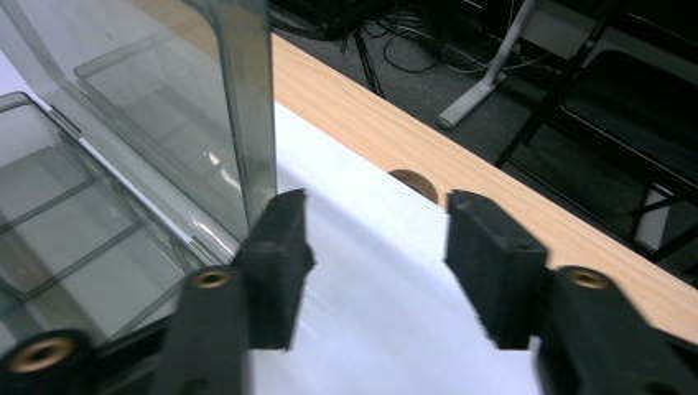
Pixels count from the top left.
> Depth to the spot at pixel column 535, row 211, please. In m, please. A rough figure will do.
0.30 m
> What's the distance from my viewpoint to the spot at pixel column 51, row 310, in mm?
176 mm
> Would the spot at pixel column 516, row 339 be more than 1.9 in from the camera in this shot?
Yes
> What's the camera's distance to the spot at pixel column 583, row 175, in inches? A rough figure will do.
51 in
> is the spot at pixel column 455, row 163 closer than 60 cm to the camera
Yes
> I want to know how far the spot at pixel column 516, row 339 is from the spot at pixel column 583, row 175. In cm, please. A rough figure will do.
149 cm
